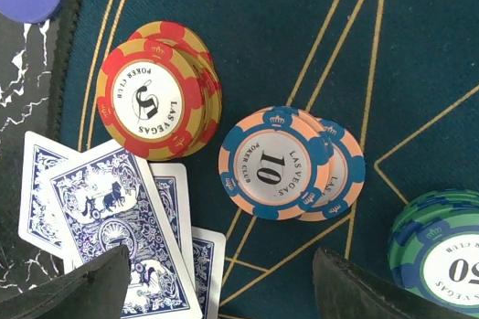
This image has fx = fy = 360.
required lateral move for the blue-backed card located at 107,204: left
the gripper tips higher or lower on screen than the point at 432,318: higher
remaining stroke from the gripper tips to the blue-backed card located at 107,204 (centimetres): 3.0
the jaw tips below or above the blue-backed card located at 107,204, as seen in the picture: below
